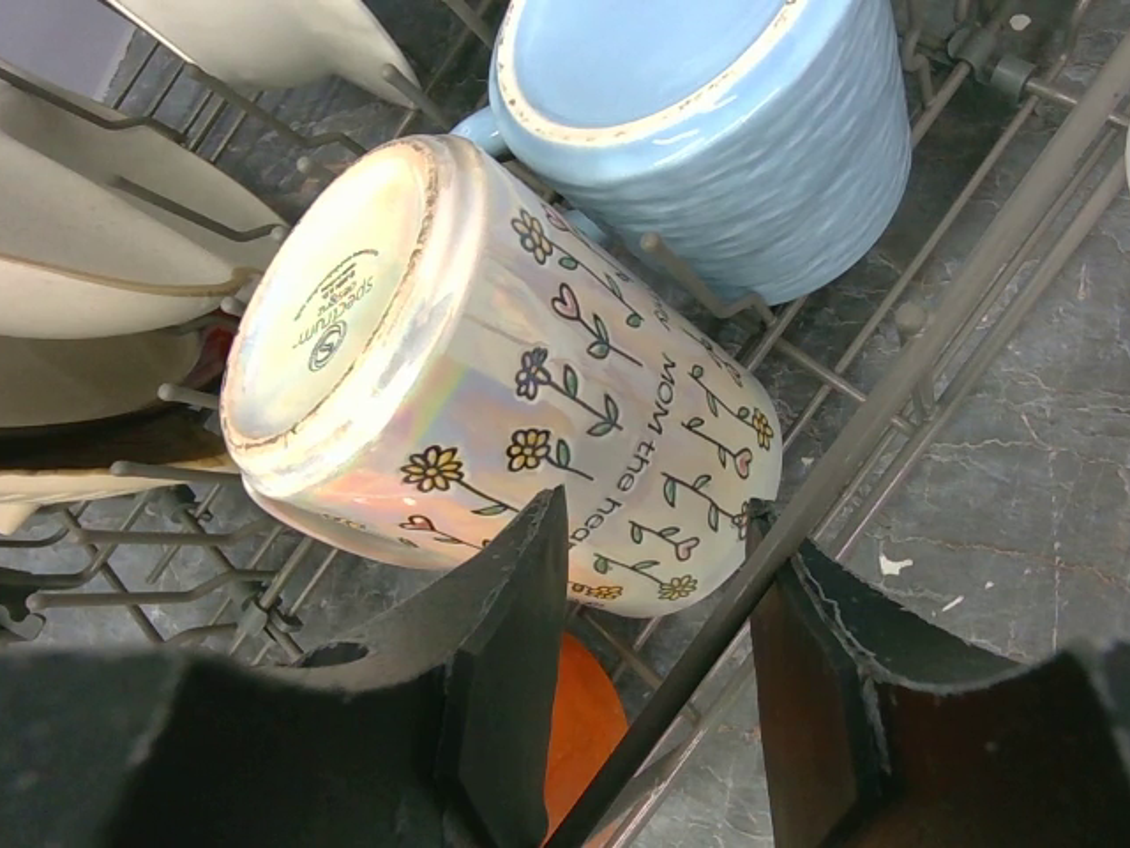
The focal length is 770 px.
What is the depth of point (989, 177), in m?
0.274
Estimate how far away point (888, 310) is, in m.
0.278
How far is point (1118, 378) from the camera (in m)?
0.251
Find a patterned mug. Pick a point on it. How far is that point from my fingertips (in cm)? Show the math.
Where the fingertips would meet: at (657, 512), depth ≈ 15.0 cm
Patterned mug: at (463, 370), depth ≈ 14.3 cm
Forward = object depth - fingertip depth = 14.3 - 15.0 = -0.7 cm
Right of the fingertips ≈ -3.6 cm
Down from the fingertips ≈ -2.7 cm
Straight-line distance = sqrt(forward^2 + right^2 + down^2) = sqrt((-0.7)^2 + (-3.6)^2 + (-2.7)^2) = 4.6 cm
